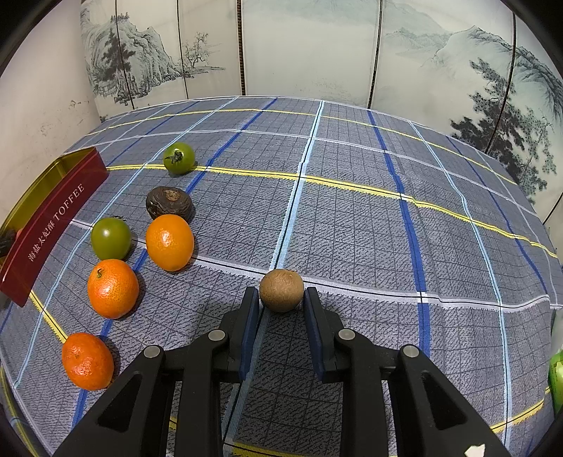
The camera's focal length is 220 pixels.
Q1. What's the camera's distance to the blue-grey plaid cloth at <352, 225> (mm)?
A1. 168mm

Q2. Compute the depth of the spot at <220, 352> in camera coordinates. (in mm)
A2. 71mm

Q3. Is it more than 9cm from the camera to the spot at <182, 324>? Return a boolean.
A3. True

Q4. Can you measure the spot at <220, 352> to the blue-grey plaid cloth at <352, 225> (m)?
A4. 0.137m

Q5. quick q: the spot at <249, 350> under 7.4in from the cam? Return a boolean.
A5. True

